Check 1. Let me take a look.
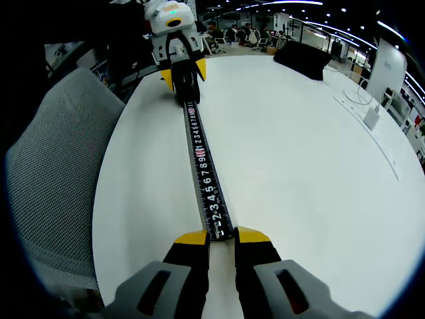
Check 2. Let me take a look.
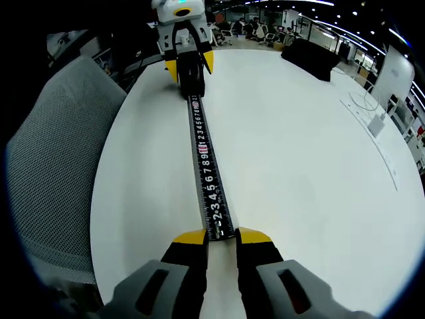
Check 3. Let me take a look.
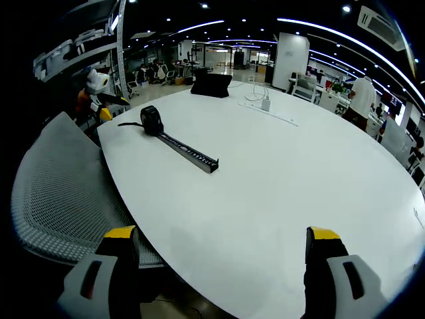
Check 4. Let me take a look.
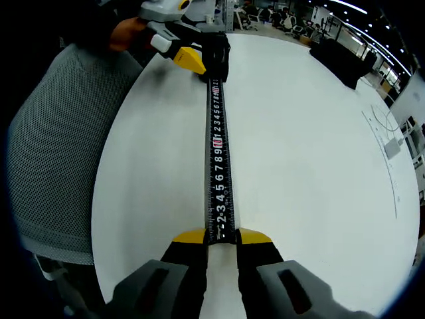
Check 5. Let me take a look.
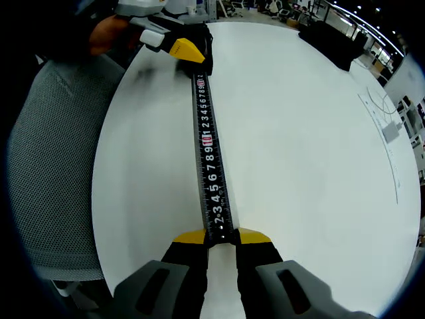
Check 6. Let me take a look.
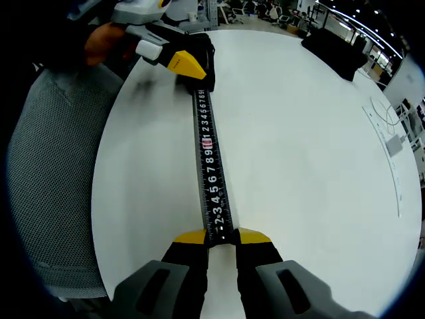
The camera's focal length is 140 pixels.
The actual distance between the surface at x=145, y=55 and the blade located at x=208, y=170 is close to 0.162 m.
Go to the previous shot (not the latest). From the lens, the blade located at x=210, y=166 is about 0.132 m away.
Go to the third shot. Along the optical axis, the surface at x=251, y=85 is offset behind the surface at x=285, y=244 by 0.859 m.
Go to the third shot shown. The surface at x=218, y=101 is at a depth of 0.648 m.
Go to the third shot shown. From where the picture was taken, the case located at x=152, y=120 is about 0.367 m away.
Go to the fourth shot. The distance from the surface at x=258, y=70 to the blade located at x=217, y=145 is 0.218 m.
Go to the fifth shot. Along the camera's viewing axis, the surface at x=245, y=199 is 0.135 m out.
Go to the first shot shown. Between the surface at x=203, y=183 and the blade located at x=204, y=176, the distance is 0.009 m.
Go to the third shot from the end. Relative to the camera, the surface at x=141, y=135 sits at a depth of 0.175 m.
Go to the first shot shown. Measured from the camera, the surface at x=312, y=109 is 0.234 m away.
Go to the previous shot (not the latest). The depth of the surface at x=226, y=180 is 0.142 m.
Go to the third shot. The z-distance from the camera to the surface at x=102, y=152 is 0.359 m.
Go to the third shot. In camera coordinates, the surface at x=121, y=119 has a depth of 0.527 m.
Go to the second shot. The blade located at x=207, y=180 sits 0.145 m from the camera.
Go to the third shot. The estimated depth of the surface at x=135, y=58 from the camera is 3.847 m.
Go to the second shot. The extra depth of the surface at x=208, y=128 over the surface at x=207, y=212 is 0.071 m.
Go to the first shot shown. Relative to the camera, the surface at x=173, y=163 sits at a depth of 0.180 m.
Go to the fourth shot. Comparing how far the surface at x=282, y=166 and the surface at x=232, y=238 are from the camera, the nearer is the surface at x=232, y=238.
